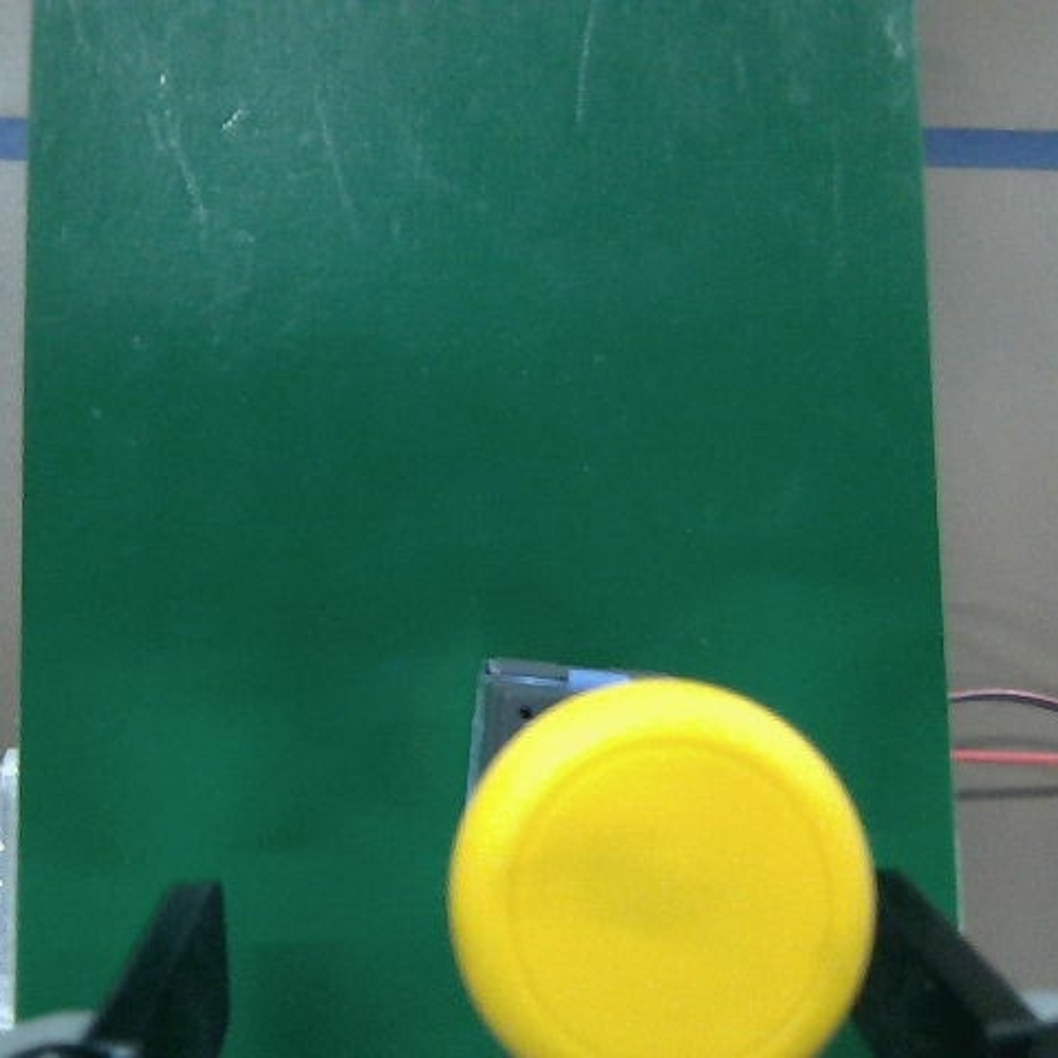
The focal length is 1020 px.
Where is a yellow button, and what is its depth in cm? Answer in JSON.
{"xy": [662, 882], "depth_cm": 12.6}
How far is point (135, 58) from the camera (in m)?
0.166
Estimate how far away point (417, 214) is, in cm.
16.6
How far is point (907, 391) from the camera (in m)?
0.165
